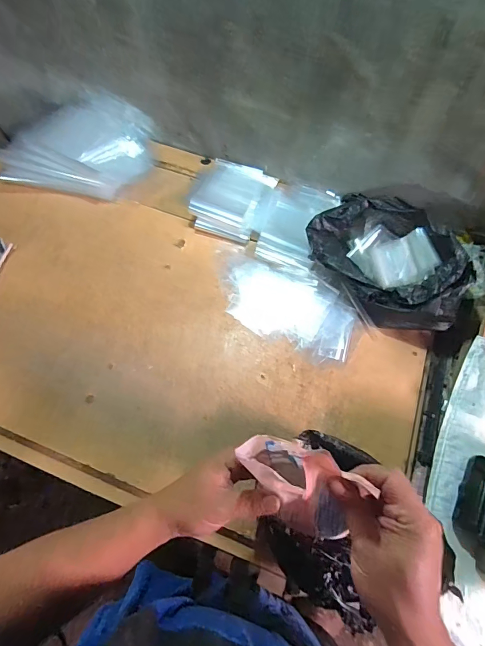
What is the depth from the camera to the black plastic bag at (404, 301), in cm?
68.1
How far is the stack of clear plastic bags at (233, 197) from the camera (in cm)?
80.5
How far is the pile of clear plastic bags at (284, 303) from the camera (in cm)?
69.2
